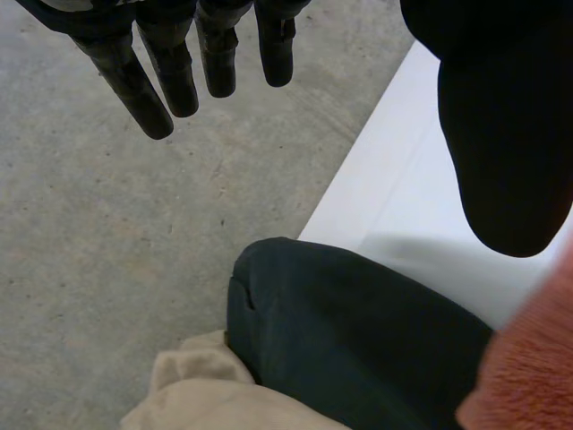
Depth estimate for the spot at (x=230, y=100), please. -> 47.8cm
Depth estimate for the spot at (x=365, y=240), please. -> 34.0cm
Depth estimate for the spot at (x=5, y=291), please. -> 42.0cm
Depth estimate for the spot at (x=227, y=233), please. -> 49.0cm
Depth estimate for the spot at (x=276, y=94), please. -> 49.4cm
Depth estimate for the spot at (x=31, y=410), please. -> 43.4cm
